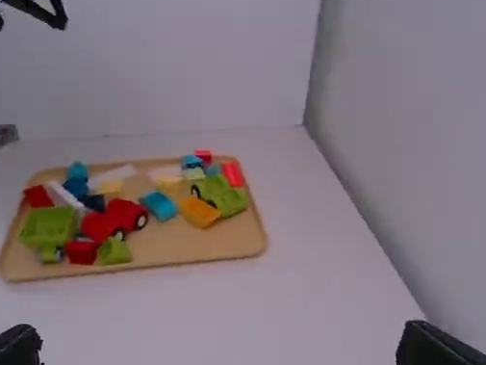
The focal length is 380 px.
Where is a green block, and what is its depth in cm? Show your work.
Pixel: (114, 251)
Edge pixels: (97, 252), (128, 248)
Size in pixels = sqrt((128 - 97)**2 + (252 - 248)**2) = 31 px
Real size ~ 4.5 cm
Distance from the camera = focal length * real size / size in pixels = 380 * 4.5 / 31 = 55.2 cm
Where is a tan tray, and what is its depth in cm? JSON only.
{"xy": [173, 242], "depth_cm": 55.9}
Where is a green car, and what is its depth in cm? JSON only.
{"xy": [212, 189], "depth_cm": 62.3}
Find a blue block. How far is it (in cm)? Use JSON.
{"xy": [156, 201], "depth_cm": 60.0}
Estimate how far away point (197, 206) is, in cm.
59.2
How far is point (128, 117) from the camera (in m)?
0.809
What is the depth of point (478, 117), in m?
0.397
